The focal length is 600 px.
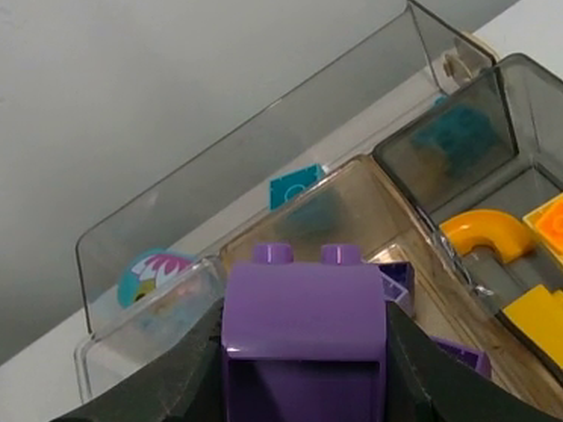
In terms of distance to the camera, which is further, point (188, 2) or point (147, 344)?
point (188, 2)

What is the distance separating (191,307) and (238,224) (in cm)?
9.2

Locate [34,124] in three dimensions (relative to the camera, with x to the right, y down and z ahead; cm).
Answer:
(-16.4, -5.7, 40.3)

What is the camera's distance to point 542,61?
0.336m

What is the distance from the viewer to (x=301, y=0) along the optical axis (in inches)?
16.46

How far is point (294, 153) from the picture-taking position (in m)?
0.356

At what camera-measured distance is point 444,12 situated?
1.511 feet

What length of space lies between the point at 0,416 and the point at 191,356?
32.1 cm

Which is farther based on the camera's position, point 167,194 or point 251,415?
point 167,194

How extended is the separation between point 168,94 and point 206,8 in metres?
0.066

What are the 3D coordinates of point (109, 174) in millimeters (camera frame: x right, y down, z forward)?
(-126, -27, 444)

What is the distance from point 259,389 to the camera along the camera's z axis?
0.120m

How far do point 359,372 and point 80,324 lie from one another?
0.306m

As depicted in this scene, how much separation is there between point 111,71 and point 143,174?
83 mm

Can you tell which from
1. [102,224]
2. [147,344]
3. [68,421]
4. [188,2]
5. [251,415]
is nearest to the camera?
[68,421]

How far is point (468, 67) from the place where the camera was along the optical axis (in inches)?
11.46

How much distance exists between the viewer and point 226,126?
455 millimetres

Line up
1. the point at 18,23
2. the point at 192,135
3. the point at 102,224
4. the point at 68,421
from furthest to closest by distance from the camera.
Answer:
the point at 192,135, the point at 18,23, the point at 102,224, the point at 68,421

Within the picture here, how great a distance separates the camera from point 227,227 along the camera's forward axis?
369 mm

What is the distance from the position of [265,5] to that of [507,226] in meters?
0.235

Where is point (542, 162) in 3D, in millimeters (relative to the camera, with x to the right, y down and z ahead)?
(130, -24, 289)

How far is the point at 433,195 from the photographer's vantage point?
0.295m

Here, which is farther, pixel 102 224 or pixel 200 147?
pixel 200 147
